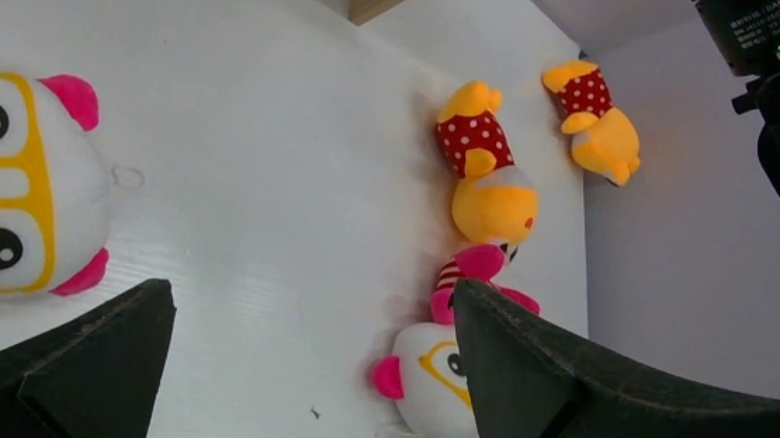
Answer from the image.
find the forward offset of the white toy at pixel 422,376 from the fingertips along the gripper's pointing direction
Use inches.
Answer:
5
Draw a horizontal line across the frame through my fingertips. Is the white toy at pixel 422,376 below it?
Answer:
yes
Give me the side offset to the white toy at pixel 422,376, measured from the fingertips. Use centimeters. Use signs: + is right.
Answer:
8
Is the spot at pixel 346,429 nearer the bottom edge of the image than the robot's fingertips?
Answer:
yes
